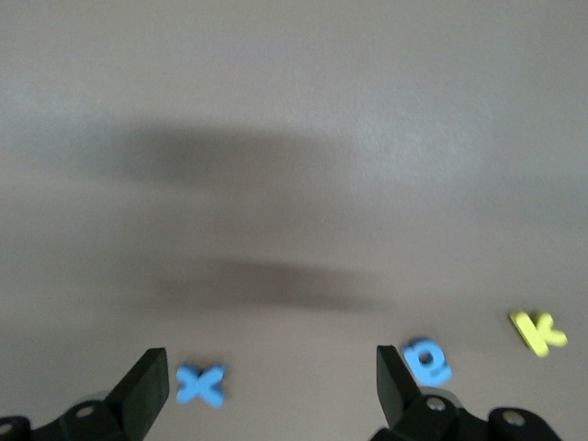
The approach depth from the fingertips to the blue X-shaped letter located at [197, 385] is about 68 millimeters.
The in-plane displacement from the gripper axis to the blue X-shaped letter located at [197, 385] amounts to 55 millimeters to the left and 59 millimeters down.
